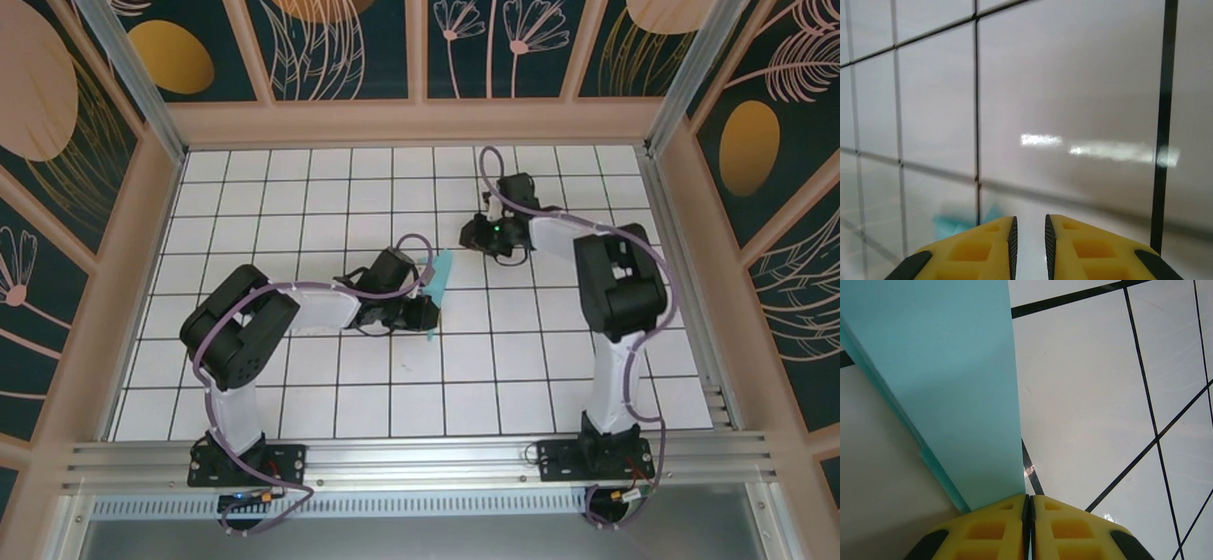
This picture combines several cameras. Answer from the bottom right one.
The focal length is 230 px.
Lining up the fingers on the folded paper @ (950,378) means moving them 2.5 cm to the left and 5.2 cm up.
